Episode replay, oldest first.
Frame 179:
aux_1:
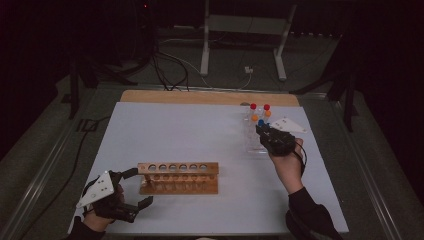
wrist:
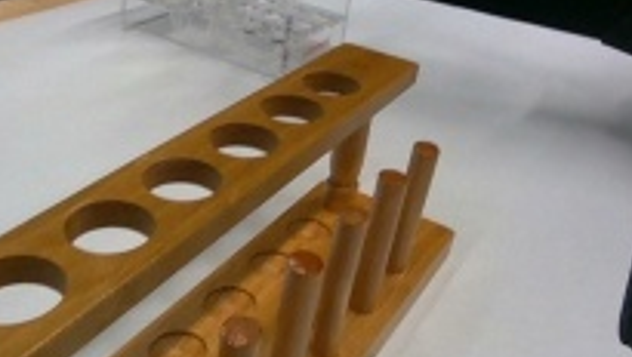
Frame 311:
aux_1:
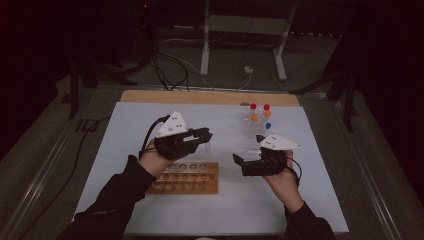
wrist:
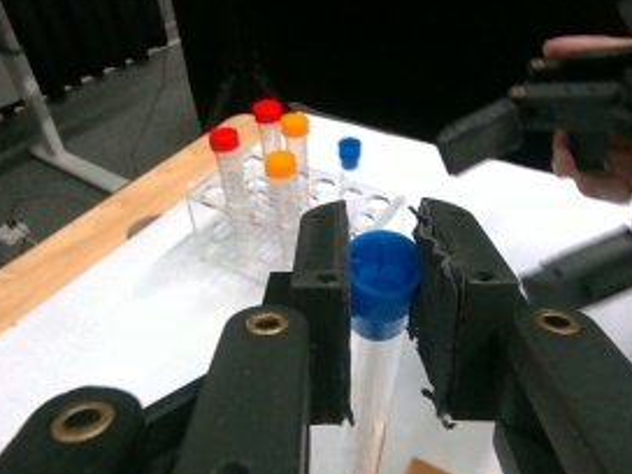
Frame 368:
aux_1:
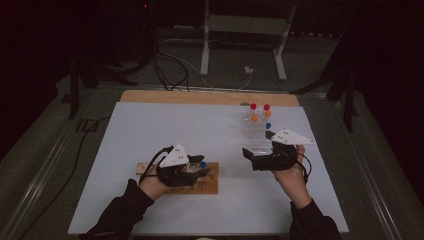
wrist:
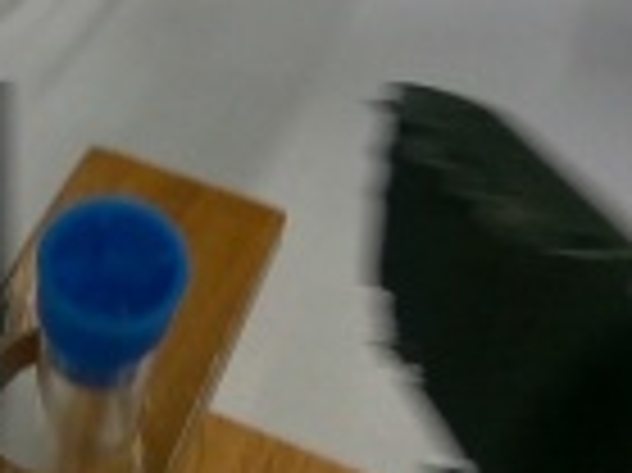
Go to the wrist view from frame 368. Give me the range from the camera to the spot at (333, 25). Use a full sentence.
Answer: Looking through the camera, the spot at (333, 25) is about 33.0cm away.
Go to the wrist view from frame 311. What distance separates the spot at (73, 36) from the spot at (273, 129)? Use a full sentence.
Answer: From the spot at (73, 36) to the spot at (273, 129) it is 229.1cm.
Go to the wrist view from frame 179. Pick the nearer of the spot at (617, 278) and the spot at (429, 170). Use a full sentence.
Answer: Measured from the camera, the closer of the spot at (617, 278) and the spot at (429, 170) is the spot at (429, 170).
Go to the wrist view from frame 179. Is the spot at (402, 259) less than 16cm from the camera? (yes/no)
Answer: no
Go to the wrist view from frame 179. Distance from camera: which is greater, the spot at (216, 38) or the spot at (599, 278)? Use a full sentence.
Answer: Looking at the spot at (216, 38) and the spot at (599, 278), the one further back is the spot at (216, 38).
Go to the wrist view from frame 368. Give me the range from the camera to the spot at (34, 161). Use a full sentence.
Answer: The distance between the lens and the spot at (34, 161) is 27.2cm.
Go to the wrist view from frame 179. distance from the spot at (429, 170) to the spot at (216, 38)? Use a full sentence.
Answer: The distance separating the spot at (429, 170) and the spot at (216, 38) is roughly 28.3cm.
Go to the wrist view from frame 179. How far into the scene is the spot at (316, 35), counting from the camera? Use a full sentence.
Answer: The distance between the lens and the spot at (316, 35) is 47.3cm.
